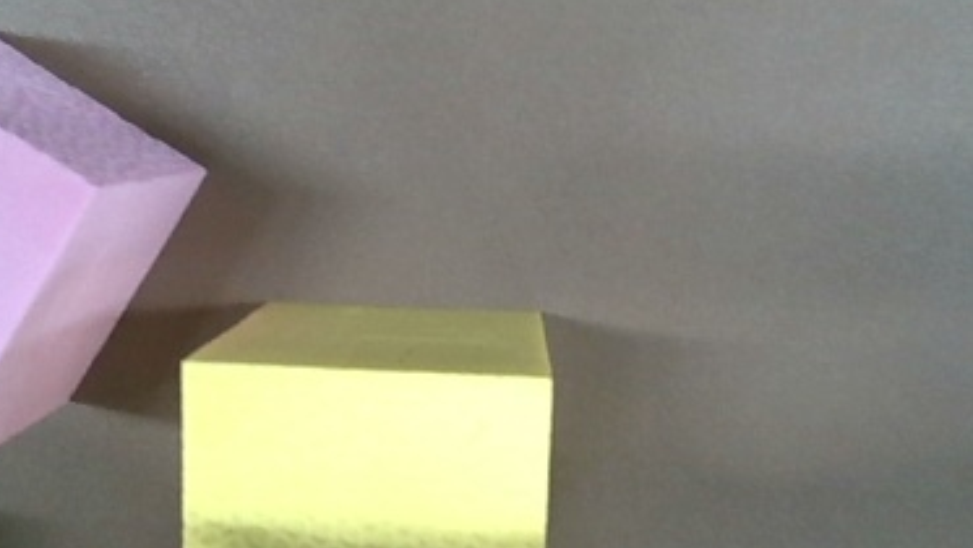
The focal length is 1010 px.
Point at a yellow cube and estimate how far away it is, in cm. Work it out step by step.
Pixel: (363, 512)
Opposite edges: (181, 510), (549, 521)
Span in pixels = sqrt((549 - 181)**2 + (521 - 510)**2) = 368 px
Actual span ~ 6.0 cm
Depth = focal length * actual span / span in pixels = 1010 * 6.0 / 368 = 16.5 cm
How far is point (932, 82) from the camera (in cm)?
21.4
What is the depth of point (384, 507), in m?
0.165
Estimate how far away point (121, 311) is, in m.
0.222
